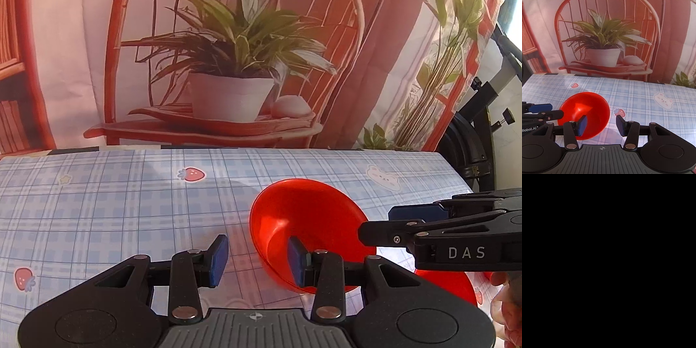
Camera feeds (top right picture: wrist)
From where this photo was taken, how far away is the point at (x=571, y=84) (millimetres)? Roughly 346 millimetres
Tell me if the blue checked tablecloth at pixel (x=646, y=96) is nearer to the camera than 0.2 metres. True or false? False
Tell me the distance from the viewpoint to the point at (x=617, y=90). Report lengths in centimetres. Roughly 31.3 centimetres
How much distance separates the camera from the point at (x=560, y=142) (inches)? Roughly 7.9 inches
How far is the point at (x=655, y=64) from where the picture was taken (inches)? Roughly 16.0 inches
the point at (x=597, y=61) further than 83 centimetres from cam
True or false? False
